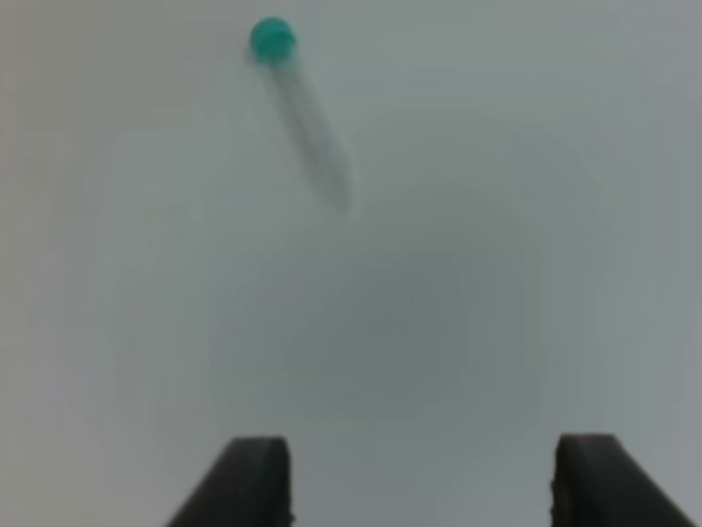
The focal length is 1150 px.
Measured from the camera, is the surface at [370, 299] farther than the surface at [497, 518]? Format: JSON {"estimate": true}
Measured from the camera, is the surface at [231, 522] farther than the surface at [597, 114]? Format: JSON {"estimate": false}
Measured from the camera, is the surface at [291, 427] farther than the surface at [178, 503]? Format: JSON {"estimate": true}
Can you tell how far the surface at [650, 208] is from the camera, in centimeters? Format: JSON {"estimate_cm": 49}
